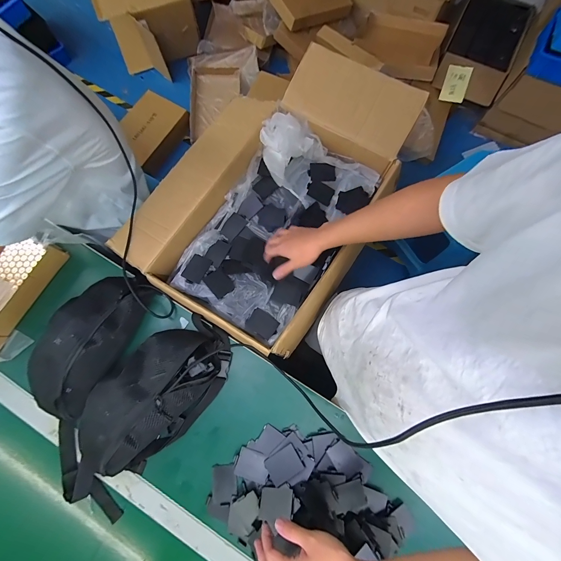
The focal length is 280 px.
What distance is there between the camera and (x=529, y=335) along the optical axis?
7.60 inches

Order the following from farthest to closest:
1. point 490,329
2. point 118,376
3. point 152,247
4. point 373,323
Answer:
point 152,247 → point 118,376 → point 373,323 → point 490,329

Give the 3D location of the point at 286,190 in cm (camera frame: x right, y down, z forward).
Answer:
(1.5, -21.9, 67.3)

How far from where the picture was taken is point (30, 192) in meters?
0.457

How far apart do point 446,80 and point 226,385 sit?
1.793 meters

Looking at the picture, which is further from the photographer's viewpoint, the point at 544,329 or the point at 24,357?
the point at 24,357

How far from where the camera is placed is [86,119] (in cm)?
51.4

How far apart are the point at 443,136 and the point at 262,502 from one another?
1921 mm

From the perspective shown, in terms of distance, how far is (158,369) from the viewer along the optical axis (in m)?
0.507

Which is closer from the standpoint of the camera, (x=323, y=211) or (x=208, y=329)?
(x=208, y=329)

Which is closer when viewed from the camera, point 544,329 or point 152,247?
point 544,329

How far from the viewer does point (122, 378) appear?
51.9 centimetres

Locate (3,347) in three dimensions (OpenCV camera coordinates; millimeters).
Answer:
(-560, 135, 560)

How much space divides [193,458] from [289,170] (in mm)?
660

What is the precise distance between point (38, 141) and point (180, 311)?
0.361 m

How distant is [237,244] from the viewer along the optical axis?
638 mm

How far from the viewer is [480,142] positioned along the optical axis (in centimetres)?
157.4

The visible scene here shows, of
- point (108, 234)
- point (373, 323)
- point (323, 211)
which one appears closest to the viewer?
point (373, 323)

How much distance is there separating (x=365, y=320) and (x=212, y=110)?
1.584 metres

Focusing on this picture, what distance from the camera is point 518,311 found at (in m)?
0.204

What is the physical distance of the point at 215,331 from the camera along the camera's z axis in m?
0.569

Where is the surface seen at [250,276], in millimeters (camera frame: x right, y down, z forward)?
(-66, -9, 617)

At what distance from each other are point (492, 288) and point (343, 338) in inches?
11.18
